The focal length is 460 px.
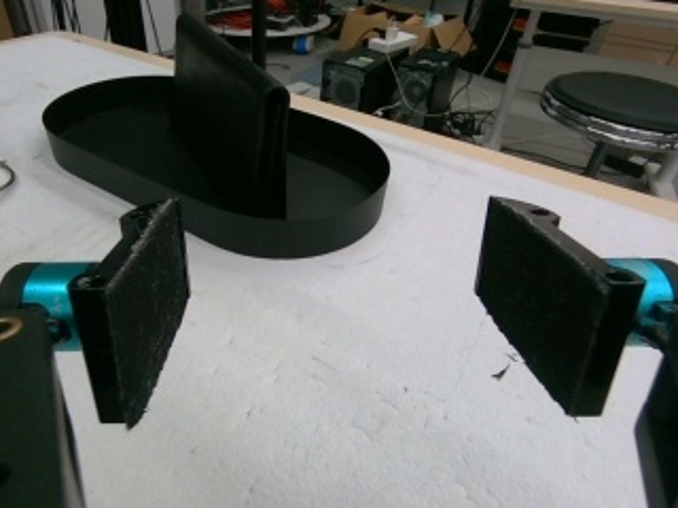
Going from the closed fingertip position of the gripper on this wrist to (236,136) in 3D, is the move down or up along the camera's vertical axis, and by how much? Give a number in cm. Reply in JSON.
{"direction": "up", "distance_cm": 8.2}

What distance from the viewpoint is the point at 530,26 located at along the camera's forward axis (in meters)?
1.533

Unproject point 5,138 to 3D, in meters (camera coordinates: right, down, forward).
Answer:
(-0.287, -0.100, 0.368)

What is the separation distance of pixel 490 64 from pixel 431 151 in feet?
8.166

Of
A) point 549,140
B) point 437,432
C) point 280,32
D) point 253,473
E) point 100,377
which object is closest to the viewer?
point 100,377

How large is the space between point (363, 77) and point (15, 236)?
142.9cm

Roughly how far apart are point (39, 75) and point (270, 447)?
0.521 metres

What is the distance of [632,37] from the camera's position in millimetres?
1739

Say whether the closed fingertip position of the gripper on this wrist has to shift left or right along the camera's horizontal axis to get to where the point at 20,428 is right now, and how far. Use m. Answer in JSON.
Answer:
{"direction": "left", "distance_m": 0.034}

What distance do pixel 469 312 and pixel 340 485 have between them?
4.95 inches

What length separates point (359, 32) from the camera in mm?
2446

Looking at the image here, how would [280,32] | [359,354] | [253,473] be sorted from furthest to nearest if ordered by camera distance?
[280,32], [359,354], [253,473]

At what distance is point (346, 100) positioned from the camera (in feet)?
5.288

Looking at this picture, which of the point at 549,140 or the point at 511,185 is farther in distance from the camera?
the point at 549,140

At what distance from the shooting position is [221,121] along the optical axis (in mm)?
308

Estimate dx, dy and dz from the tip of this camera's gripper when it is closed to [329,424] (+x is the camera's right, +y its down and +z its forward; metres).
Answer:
(-0.003, 0.067, 0.087)

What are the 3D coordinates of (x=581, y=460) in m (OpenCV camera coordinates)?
(0.101, 0.087, 0.202)

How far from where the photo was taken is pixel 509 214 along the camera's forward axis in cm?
10.5

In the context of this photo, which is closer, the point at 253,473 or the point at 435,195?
the point at 253,473

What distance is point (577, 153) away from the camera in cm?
198.1

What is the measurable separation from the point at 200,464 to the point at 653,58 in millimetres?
2054

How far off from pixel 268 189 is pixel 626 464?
0.730 ft

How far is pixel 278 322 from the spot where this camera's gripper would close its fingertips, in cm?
13.6

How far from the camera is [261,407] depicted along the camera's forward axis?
7.96 inches

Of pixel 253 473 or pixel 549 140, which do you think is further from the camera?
pixel 549 140

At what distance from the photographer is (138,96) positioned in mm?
429

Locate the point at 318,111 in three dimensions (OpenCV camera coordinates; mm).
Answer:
(-23, -160, 514)
